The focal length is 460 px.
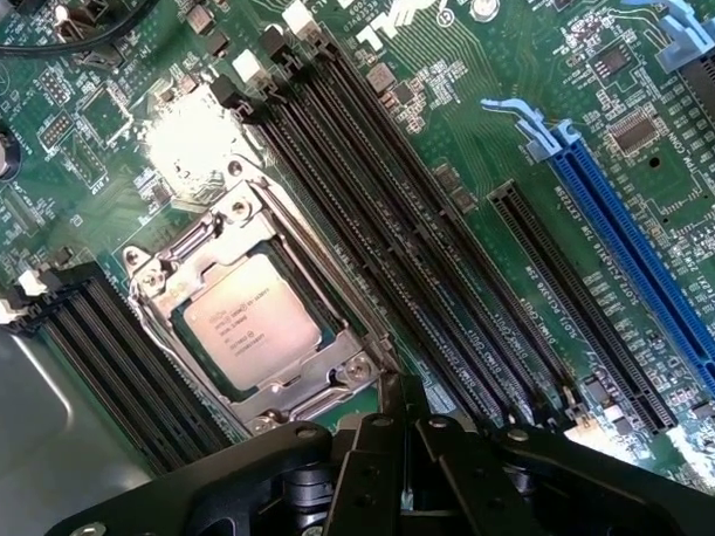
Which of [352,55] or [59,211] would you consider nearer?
[352,55]

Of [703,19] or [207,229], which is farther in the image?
[207,229]

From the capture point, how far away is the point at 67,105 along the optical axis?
171 mm

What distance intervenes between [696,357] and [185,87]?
0.602ft

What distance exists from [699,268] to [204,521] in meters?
0.149

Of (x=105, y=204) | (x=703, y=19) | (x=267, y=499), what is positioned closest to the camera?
(x=267, y=499)

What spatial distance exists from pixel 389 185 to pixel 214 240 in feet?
0.212

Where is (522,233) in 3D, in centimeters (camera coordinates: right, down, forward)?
(4.9, -1.0, 13.6)

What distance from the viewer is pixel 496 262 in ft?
0.490

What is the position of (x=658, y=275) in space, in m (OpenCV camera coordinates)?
(0.086, 0.002, 0.129)

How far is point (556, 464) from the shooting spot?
0.303ft

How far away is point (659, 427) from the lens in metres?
0.139

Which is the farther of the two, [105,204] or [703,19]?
[105,204]

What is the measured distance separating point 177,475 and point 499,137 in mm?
124

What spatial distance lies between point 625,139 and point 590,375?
0.075 meters

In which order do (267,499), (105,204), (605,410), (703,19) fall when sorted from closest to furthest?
(267,499) → (703,19) → (605,410) → (105,204)

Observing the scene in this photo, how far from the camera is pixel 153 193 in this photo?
0.559ft

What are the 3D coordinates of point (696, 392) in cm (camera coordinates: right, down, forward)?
(10.8, 4.0, 14.4)

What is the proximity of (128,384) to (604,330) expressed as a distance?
0.179 metres

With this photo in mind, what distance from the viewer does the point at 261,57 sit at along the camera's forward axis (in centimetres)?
15.2

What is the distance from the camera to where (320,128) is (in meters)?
0.151

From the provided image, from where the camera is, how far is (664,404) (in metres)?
0.139

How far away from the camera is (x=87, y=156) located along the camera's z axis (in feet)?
0.570
